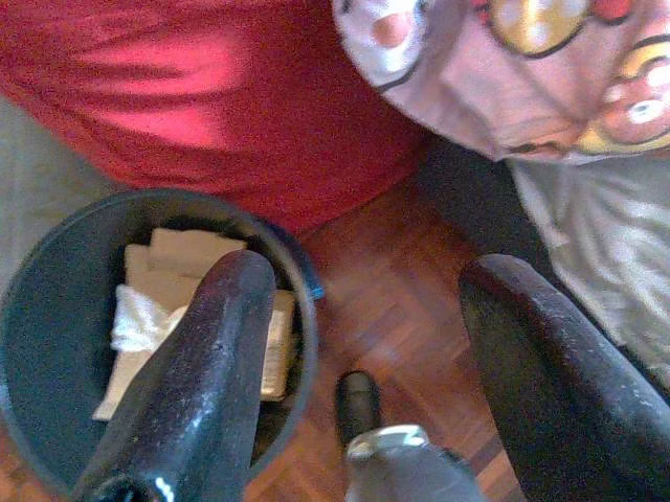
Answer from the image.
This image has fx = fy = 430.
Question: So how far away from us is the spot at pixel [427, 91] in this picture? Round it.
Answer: about 34 centimeters

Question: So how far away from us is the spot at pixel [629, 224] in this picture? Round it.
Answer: about 36 centimeters

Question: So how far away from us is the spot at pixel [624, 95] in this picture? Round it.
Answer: about 25 centimeters

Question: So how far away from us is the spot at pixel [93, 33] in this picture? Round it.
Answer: about 21 centimeters

